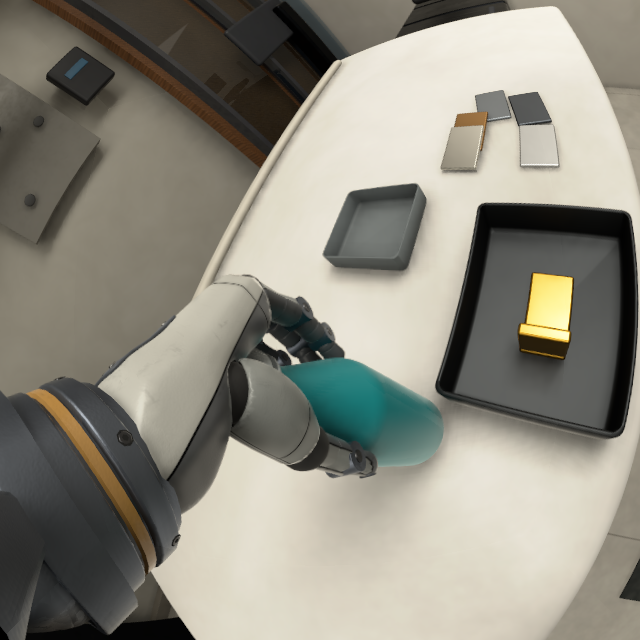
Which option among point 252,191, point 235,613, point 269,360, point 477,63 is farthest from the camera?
point 252,191

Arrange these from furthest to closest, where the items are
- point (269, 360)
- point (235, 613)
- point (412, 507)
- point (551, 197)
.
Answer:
point (235, 613), point (551, 197), point (412, 507), point (269, 360)

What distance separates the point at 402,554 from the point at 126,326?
158.5 centimetres

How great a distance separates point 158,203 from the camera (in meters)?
1.415

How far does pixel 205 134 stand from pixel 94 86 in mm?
731

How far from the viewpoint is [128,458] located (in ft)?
0.174

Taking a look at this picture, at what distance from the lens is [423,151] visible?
464 mm

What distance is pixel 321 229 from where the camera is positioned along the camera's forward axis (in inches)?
21.35

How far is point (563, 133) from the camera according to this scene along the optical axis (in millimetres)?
304

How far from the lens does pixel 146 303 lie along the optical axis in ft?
4.800

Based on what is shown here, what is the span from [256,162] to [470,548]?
193.3 cm

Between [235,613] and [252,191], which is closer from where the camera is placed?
[235,613]

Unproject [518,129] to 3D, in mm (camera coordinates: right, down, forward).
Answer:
(311, -299, 357)

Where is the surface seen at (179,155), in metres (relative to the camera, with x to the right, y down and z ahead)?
(-0.772, -0.904, 1.435)

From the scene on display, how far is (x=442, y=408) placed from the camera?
302 millimetres

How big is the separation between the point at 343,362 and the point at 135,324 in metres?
1.584

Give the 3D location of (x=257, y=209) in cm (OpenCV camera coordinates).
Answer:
(-15.5, -27.5, 73.5)

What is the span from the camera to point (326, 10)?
142.4cm

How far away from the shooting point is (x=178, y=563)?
1.436 feet

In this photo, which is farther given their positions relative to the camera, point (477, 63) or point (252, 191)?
point (252, 191)

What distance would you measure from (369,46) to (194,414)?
2594mm

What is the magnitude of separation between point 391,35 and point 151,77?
159.7 centimetres
